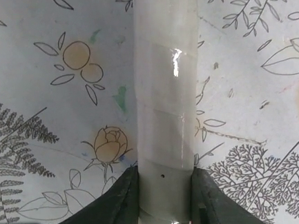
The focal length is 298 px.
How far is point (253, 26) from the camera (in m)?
0.134
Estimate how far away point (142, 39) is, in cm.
12.0
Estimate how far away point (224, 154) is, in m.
0.153
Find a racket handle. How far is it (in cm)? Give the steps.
Pixel: (166, 108)
Opposite edges: (138, 134), (194, 135)
Apparent span = √((194 - 138)² + (135 - 134)²) = 56 px
Real span ≈ 2.4 cm
Depth = focal length × real span / apparent span = 298 × 2.4 / 56 = 12.8 cm
